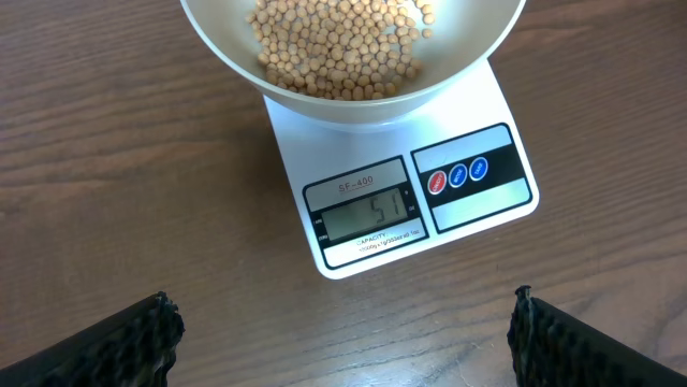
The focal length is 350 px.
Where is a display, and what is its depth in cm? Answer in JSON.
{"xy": [378, 210], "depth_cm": 22.0}
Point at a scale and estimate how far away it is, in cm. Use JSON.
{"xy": [404, 187], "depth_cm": 22.2}
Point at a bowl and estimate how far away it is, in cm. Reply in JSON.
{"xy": [473, 26], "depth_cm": 19.7}
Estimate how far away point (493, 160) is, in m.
0.225
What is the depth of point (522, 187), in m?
0.224
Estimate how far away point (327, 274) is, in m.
0.216
